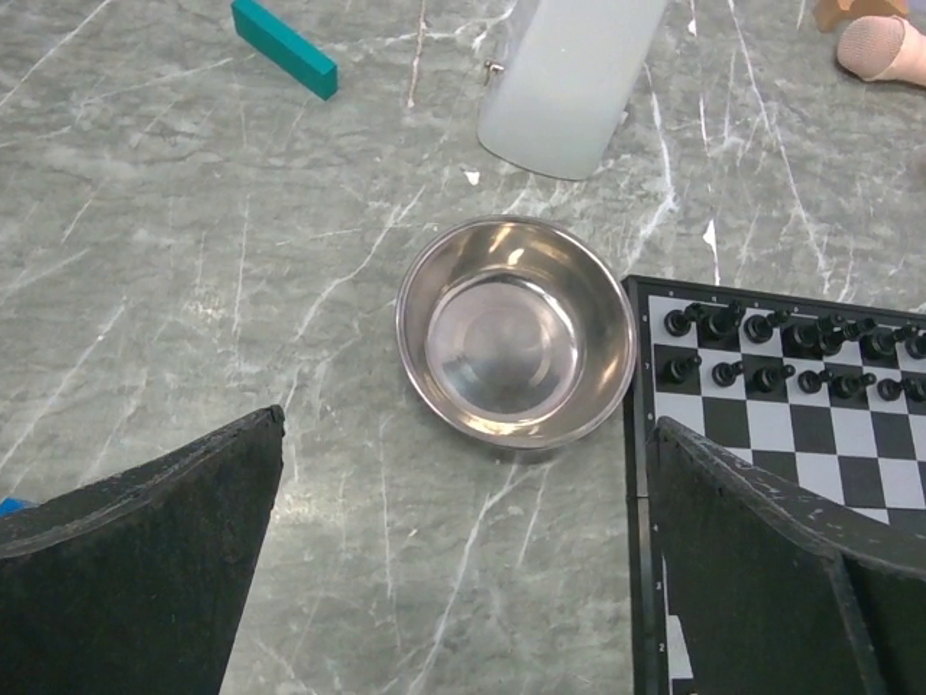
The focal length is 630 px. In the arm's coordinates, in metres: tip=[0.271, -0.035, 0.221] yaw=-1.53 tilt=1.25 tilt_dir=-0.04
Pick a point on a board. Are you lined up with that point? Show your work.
Board: pixel (897, 456)
Where the gripper would land if lowered straight down: (383, 513)
Error right in the picture ≈ 0.332 m
Error up in the picture ≈ 0.046 m
Picture right, in the arm's axes = (cos(yaw), sin(yaw)) = (cos(-1.53), sin(-1.53)) = (0.041, -0.999)
Picture up, in the arm's axes = (-sin(yaw), cos(yaw)) = (0.999, 0.041)
Move = error right × picture right + error up × picture up = 0.332 × (0.041, -0.999) + 0.046 × (0.999, 0.041) = (0.060, -0.330) m
Target = tip + move = (0.271, -0.035) + (0.060, -0.330) = (0.331, -0.365) m
Length of the move = √(0.060² + (-0.330)²) = 0.335 m
Lined up (within 0.02 m)? 0.335 ≥ 0.02, so no
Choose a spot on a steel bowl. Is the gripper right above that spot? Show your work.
Steel bowl: pixel (514, 310)
Where the gripper would land if lowered straight down: (383, 513)
Error right in the picture ≈ 0.071 m
Error up in the picture ≈ 0.125 m
Picture right, in the arm's axes = (cos(yaw), sin(yaw)) = (cos(-1.53), sin(-1.53)) = (0.041, -0.999)
Picture up, in the arm's axes = (-sin(yaw), cos(yaw)) = (0.999, 0.041)
Move = error right × picture right + error up × picture up = 0.071 × (0.041, -0.999) + 0.125 × (0.999, 0.041) = (0.128, -0.066) m
Target = tip + move = (0.271, -0.035) + (0.128, -0.066) = (0.399, -0.101) m
Length of the move = √(0.128² + (-0.066)²) = 0.144 m
Lined up (within 0.02 m)? 0.144 ≥ 0.02, so no
